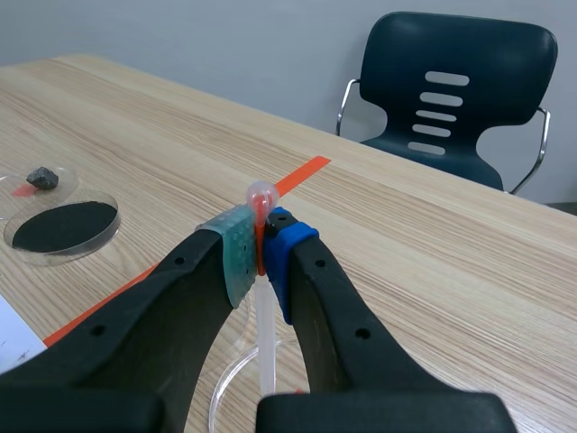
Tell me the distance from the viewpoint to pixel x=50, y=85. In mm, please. 601
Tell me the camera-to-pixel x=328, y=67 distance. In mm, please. 1039
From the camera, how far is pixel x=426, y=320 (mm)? 250
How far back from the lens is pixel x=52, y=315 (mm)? 242
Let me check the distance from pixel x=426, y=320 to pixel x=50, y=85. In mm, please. 690
